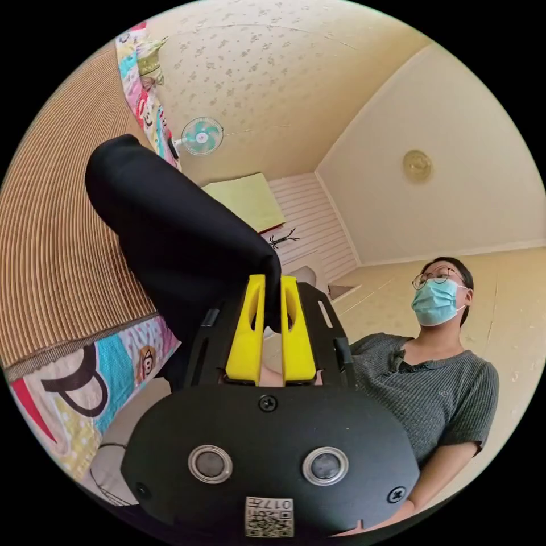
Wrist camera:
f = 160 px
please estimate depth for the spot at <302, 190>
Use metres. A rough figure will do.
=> 2.9 meters
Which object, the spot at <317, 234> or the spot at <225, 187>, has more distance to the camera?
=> the spot at <317, 234>
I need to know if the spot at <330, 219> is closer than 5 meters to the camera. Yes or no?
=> yes
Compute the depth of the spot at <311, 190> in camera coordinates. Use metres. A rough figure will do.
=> 3.0 meters
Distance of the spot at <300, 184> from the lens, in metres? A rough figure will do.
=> 2.9 meters
